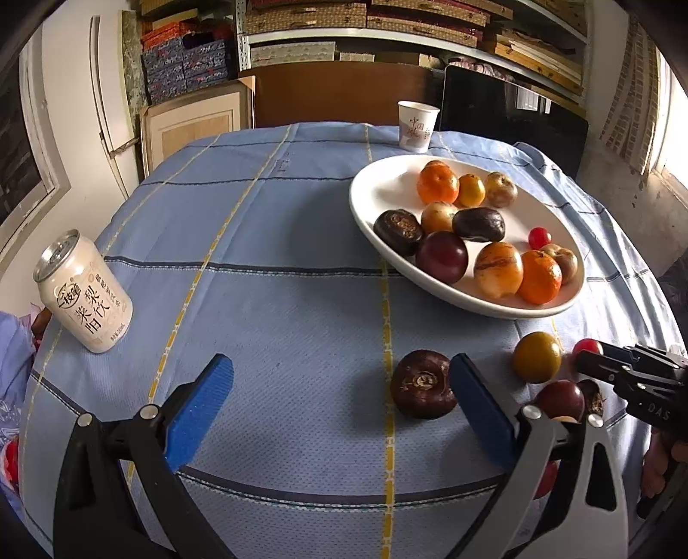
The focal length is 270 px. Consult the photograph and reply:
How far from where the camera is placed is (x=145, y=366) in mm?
150

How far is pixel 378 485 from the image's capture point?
0.366 feet

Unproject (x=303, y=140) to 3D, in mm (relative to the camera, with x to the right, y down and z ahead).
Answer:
(-67, -263, 434)

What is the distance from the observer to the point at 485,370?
0.510 feet

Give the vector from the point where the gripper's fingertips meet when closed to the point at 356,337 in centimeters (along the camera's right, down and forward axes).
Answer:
(1.1, 0.1, 4.4)

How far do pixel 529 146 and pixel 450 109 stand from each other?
1.996 feet

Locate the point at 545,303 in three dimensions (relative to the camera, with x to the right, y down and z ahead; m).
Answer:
(0.163, 0.016, 0.163)

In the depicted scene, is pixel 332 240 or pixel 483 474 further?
pixel 332 240

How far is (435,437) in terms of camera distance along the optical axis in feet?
0.423

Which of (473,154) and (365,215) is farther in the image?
(473,154)

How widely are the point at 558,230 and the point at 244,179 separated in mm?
409

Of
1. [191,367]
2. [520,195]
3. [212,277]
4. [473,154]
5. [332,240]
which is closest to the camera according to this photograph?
[191,367]

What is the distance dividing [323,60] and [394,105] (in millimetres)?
402

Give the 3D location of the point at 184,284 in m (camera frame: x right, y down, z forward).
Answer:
(-0.136, 0.001, 0.202)

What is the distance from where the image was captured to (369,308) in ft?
0.627

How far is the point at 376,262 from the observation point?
22.1 centimetres

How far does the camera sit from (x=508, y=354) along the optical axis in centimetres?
16.2

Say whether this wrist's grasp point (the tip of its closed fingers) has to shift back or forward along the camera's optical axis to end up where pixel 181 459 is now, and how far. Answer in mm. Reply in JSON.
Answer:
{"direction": "back", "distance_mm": 73}

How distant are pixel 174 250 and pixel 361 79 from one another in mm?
1152

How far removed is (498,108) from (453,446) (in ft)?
4.544

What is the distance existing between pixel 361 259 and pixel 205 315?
13.5 cm

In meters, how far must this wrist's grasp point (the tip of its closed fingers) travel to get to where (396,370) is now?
0.039

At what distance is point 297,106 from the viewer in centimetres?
100.6

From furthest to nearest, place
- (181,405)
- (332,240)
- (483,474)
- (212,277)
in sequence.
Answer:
1. (332,240)
2. (212,277)
3. (483,474)
4. (181,405)

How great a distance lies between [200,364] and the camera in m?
0.157

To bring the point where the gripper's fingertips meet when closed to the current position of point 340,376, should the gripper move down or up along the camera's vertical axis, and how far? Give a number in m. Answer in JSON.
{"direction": "down", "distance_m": 0.023}

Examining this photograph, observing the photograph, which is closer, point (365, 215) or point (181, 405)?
point (181, 405)
